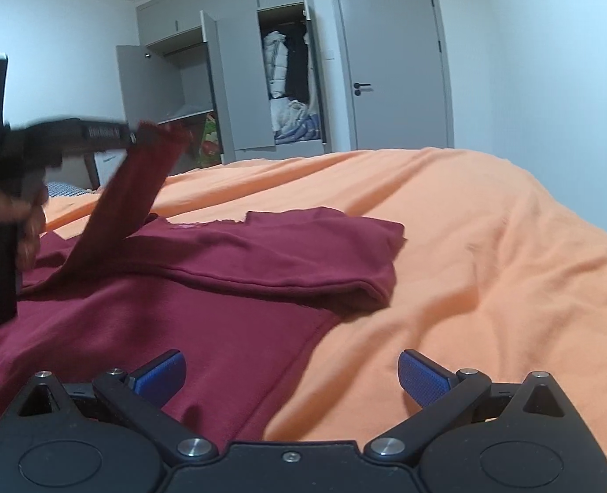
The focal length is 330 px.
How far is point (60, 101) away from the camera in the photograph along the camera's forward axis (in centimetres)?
180.0

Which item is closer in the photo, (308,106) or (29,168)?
(29,168)

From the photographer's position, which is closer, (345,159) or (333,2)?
(345,159)

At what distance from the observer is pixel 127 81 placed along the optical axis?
2.46m

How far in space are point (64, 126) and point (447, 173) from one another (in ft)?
1.89

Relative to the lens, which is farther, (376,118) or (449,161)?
(376,118)

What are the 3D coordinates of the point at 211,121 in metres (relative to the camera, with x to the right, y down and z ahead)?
(-0.832, -1.170, 2.825)

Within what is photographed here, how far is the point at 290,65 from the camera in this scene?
2624mm

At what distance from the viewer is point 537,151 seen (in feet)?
5.50

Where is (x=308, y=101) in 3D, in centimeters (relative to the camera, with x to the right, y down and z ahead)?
(5.2, -125.8, 268.1)

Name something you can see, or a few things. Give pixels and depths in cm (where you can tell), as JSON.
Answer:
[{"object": "maroon sweater", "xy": [208, 321]}, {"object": "wardrobe", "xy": [244, 80], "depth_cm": 262.0}, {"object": "orange bed", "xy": [486, 256], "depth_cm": 28.7}]

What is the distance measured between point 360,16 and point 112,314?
2.88 meters

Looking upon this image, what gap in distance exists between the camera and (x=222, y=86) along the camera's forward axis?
2.55 m

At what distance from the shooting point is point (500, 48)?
1801 mm

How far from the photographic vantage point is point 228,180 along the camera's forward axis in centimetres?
71.5

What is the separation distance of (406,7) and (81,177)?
2813 mm

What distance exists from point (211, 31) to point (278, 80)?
757 millimetres

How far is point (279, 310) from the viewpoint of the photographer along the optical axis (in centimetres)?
23.2
